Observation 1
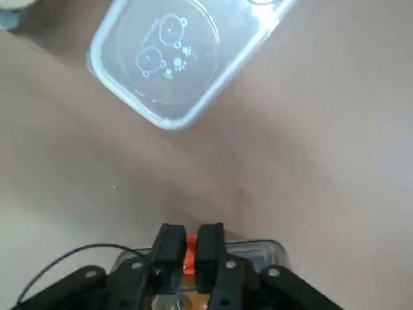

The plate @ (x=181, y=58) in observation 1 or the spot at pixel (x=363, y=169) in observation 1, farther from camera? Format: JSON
{"answer": "spot at pixel (x=363, y=169) in observation 1"}
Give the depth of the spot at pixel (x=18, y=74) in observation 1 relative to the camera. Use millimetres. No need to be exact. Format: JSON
{"answer_mm": 240}
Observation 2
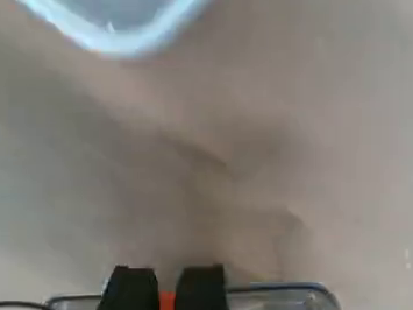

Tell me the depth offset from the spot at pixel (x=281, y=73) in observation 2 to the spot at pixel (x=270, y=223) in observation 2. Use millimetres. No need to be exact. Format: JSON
{"answer_mm": 49}
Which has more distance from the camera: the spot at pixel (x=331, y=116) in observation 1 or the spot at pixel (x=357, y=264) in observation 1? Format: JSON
{"answer": "spot at pixel (x=357, y=264) in observation 1"}
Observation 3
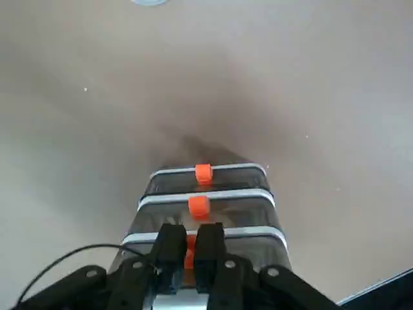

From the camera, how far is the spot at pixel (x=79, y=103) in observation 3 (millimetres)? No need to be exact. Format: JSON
{"answer_mm": 251}
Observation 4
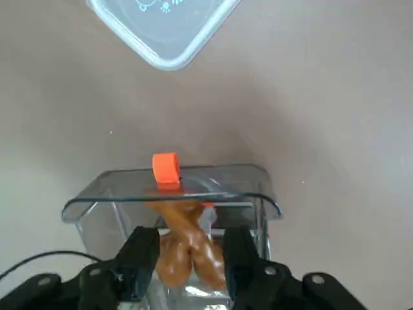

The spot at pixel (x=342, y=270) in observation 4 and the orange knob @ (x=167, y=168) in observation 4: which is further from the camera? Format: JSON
{"answer": "spot at pixel (x=342, y=270) in observation 4"}
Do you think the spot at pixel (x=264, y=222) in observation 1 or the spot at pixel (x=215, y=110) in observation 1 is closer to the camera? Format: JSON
{"answer": "spot at pixel (x=215, y=110) in observation 1"}
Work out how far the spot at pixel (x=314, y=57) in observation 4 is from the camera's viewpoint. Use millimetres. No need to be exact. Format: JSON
{"answer_mm": 226}
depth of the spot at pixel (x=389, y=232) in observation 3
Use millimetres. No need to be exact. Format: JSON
{"answer_mm": 311}
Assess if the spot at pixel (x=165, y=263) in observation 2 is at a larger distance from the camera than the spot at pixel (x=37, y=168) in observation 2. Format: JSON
{"answer": true}
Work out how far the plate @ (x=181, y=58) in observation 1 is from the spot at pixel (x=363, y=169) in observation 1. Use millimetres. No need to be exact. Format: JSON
{"answer_mm": 217}
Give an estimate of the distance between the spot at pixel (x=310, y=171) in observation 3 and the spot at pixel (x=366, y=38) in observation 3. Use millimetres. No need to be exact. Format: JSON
{"answer_mm": 136}
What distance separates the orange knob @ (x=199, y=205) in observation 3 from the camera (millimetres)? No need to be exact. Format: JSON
{"answer_mm": 205}
